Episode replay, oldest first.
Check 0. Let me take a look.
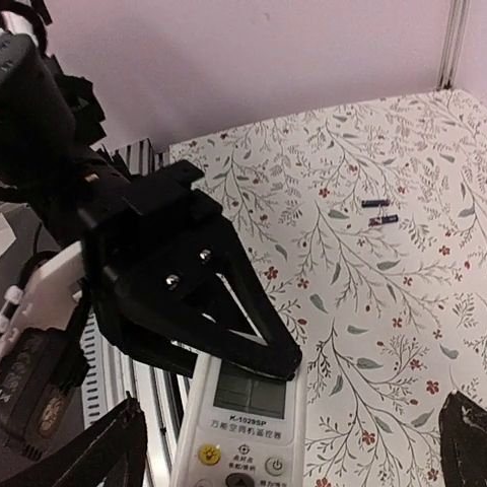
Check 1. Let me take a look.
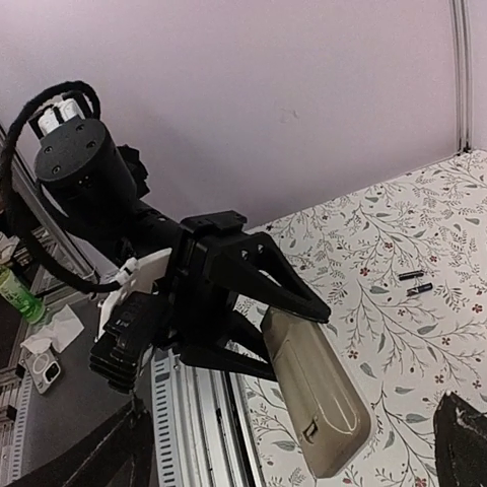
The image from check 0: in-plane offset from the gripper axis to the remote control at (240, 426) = 1.9 centimetres left / 2.7 centimetres down
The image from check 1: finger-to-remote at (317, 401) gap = 6.9 centimetres
